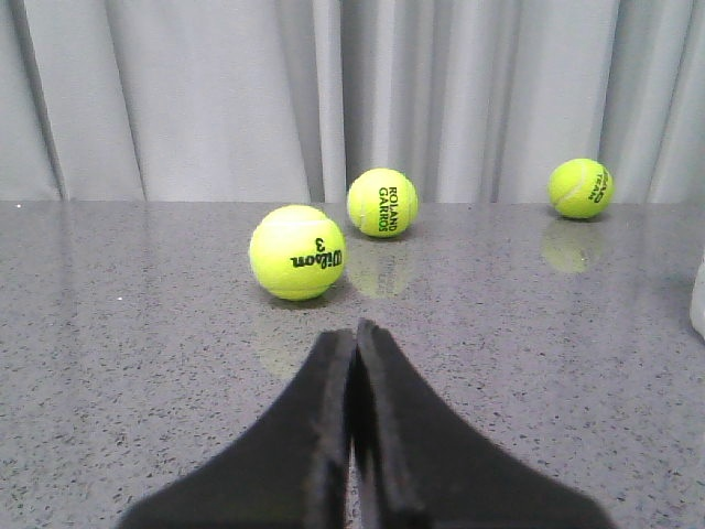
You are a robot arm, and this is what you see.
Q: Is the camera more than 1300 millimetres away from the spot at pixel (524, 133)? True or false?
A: False
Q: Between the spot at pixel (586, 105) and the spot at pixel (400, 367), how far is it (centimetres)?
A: Straight line: 62.1 centimetres.
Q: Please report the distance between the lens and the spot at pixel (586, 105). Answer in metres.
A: Close to 0.632 metres.
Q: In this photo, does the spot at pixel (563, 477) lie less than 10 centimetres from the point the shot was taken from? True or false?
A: False
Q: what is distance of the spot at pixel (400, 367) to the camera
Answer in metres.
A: Looks like 0.099 metres.
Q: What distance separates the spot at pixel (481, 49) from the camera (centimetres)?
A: Maybe 59.6 centimetres.
